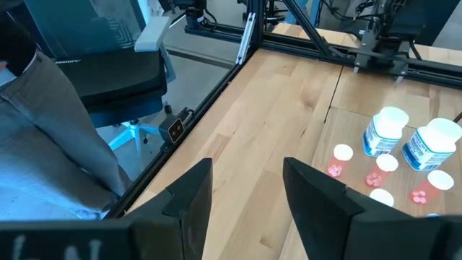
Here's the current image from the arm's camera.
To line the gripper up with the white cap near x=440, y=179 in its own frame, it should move 273 millimetres right and 117 millimetres down.
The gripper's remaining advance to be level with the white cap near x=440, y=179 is 171 millimetres.
